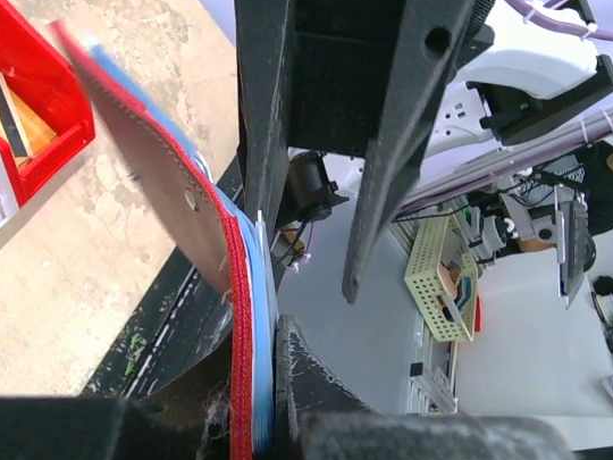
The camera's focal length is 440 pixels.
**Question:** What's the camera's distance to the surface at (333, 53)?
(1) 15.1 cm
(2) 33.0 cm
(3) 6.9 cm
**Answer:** 1

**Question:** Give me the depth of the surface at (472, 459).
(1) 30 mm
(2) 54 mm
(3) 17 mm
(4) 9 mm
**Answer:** 1

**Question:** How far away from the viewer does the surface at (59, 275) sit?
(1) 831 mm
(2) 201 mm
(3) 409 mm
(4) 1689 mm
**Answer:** 3

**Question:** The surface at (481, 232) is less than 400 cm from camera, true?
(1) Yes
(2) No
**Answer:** 1

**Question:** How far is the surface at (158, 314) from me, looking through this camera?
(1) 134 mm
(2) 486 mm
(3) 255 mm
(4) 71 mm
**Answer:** 2

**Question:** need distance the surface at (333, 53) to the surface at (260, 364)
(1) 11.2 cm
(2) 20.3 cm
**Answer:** 1

